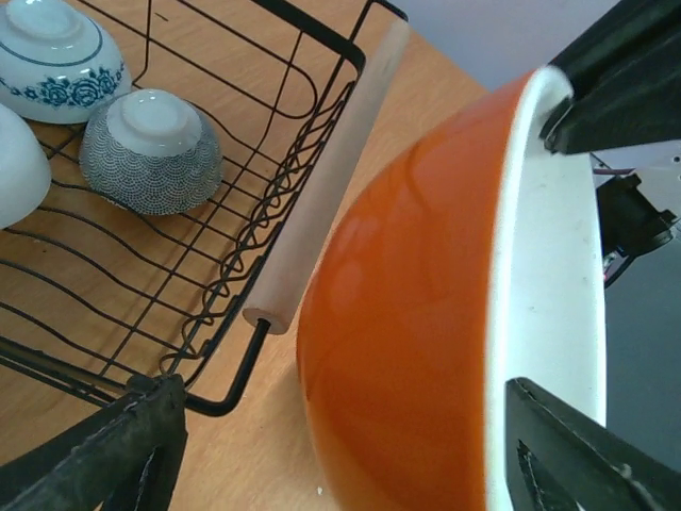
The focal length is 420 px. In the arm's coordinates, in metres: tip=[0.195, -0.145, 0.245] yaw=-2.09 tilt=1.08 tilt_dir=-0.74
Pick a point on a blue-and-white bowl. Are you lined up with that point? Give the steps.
Blue-and-white bowl: at (150, 149)
Spot straight below the gripper: (339, 400)
Error right in the picture ≈ -0.091 m
Error up in the picture ≈ 0.214 m
Picture right, in the arm's axes = (cos(yaw), sin(yaw)) = (cos(-2.09), sin(-2.09)) = (-0.496, -0.868)
Picture up, in the arm's axes = (-sin(yaw), cos(yaw)) = (0.868, -0.496)
Move = error right × picture right + error up × picture up = -0.091 × (-0.496, -0.868) + 0.214 × (0.868, -0.496) = (0.231, -0.027) m
Target = tip + move = (0.195, -0.145) + (0.231, -0.027) = (0.426, -0.172) m
Distance to move = √(0.231² + (-0.027)²) = 0.233 m
Lined up (within 0.02 m)? 0.233 ≥ 0.02, so no
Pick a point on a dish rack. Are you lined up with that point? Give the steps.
Dish rack: at (88, 324)
Spot straight below the gripper: (339, 400)
Error right in the picture ≈ -0.103 m
Error up in the picture ≈ 0.096 m
Picture right, in the arm's axes = (cos(yaw), sin(yaw)) = (cos(-2.09), sin(-2.09)) = (-0.496, -0.868)
Picture up, in the arm's axes = (-sin(yaw), cos(yaw)) = (0.868, -0.496)
Move = error right × picture right + error up × picture up = -0.103 × (-0.496, -0.868) + 0.096 × (0.868, -0.496) = (0.134, 0.042) m
Target = tip + move = (0.195, -0.145) + (0.134, 0.042) = (0.329, -0.103) m
Distance to move = √(0.134² + 0.042²) = 0.140 m
Lined up (within 0.02 m)? 0.140 ≥ 0.02, so no
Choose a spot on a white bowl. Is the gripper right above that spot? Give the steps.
White bowl: at (62, 66)
Spot straight below the gripper: (339, 400)
Error right in the picture ≈ -0.172 m
Error up in the picture ≈ 0.275 m
Picture right, in the arm's axes = (cos(yaw), sin(yaw)) = (cos(-2.09), sin(-2.09)) = (-0.496, -0.868)
Picture up, in the arm's axes = (-sin(yaw), cos(yaw)) = (0.868, -0.496)
Move = error right × picture right + error up × picture up = -0.172 × (-0.496, -0.868) + 0.275 × (0.868, -0.496) = (0.324, 0.013) m
Target = tip + move = (0.195, -0.145) + (0.324, 0.013) = (0.519, -0.132) m
Distance to move = √(0.324² + 0.013²) = 0.324 m
Lined up (within 0.02 m)? 0.324 ≥ 0.02, so no
